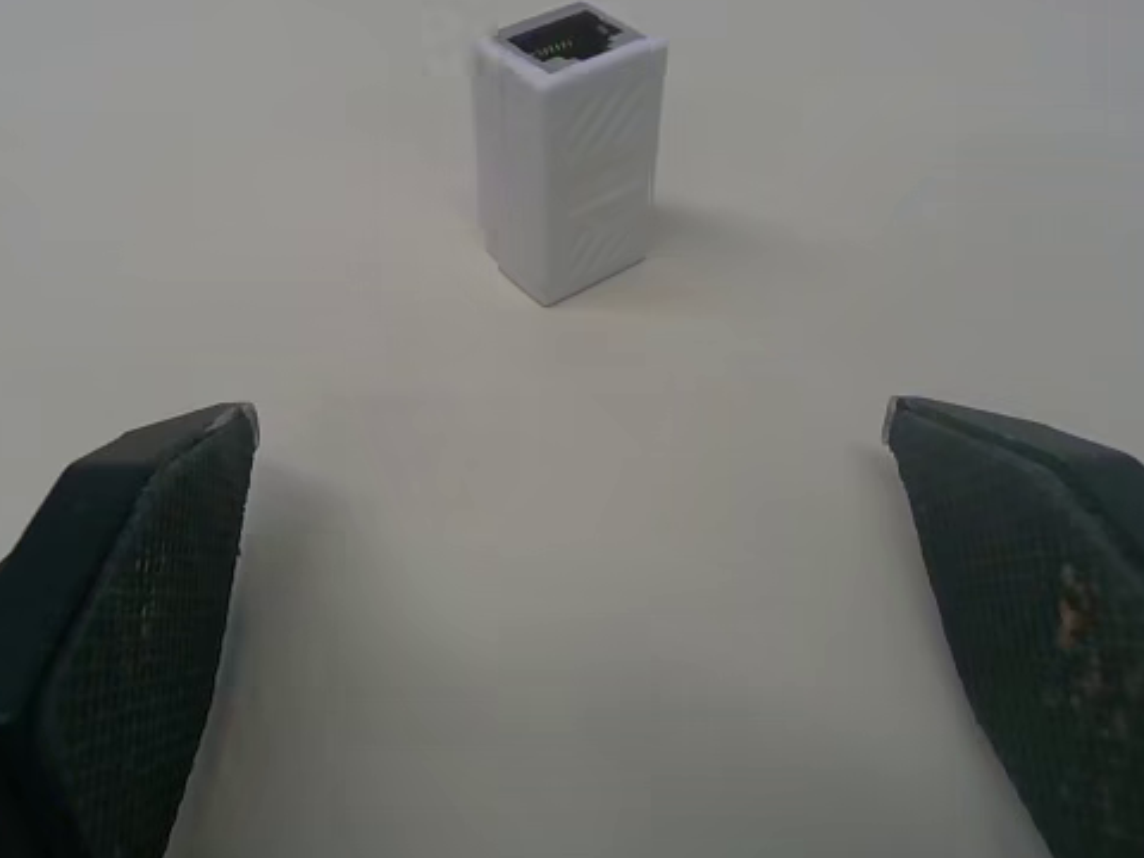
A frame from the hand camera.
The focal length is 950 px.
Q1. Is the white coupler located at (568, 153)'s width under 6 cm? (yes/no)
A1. Yes

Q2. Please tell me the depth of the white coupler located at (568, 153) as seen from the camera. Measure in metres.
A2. Approx. 0.114 m

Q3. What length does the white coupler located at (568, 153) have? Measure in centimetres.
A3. Approx. 3.8 cm

